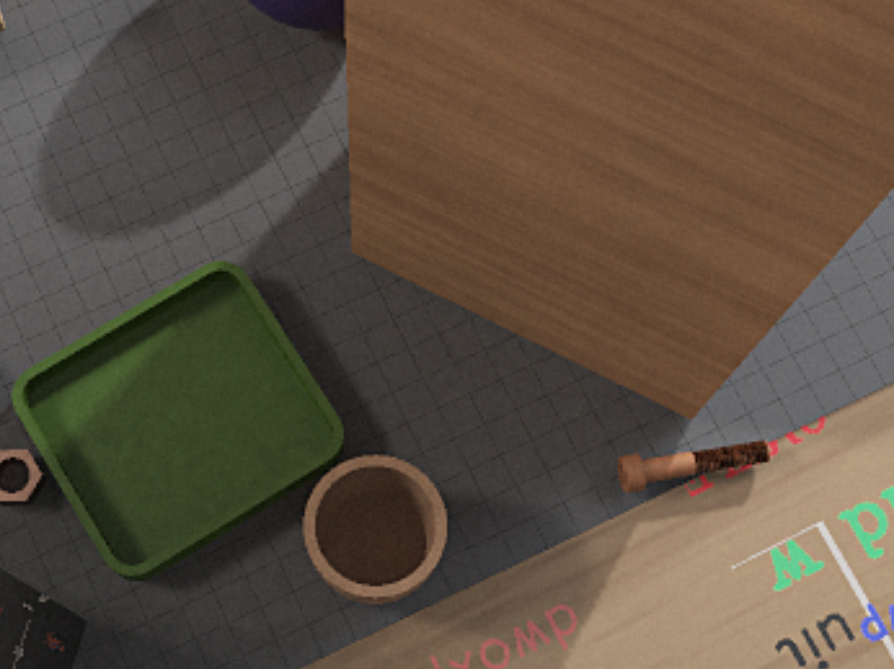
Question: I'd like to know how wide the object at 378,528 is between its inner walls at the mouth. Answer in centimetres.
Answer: 2.8

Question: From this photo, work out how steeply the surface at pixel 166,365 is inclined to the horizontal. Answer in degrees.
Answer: 0

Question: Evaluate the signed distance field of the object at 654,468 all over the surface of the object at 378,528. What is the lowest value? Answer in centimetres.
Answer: 4.8

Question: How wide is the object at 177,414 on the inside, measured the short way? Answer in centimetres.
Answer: 5.5

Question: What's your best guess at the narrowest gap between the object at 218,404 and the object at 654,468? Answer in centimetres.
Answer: 6.9

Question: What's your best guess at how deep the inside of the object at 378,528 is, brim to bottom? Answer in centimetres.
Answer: 2.4

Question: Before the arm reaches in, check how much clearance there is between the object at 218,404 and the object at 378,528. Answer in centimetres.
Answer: 0.7

